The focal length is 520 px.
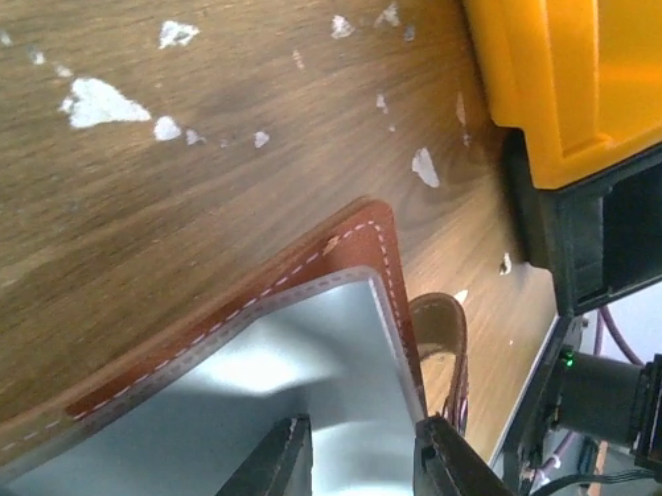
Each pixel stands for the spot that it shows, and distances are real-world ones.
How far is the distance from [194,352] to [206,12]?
0.060 m

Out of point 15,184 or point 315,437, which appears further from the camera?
point 315,437

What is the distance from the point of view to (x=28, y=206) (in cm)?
7.5

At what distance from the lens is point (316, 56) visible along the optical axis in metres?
0.121

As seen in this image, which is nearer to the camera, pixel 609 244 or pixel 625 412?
pixel 609 244

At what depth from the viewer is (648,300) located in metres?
0.640

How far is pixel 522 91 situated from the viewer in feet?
0.550

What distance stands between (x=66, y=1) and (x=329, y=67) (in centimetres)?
6.3

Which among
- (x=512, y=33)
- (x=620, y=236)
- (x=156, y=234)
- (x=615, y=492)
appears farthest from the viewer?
(x=615, y=492)

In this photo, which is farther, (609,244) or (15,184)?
(609,244)

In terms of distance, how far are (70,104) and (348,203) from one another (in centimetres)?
7.7

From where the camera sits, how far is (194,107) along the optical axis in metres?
0.095

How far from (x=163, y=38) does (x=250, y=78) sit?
0.068 feet

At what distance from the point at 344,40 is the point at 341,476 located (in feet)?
0.331

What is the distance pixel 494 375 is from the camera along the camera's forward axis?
0.287 meters

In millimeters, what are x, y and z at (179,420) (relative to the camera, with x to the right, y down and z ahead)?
(-24, 27, 82)

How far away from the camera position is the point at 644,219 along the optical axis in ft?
0.893

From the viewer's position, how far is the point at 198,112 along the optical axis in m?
0.096

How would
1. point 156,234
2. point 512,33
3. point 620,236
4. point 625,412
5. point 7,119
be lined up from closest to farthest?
point 7,119, point 156,234, point 512,33, point 620,236, point 625,412

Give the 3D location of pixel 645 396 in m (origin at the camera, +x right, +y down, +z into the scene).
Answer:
(0.219, 0.103, 0.344)

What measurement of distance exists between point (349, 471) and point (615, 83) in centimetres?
18.6

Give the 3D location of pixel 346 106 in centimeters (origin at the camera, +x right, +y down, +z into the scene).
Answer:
(0.4, -3.6, 13.4)

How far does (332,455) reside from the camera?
0.327 ft
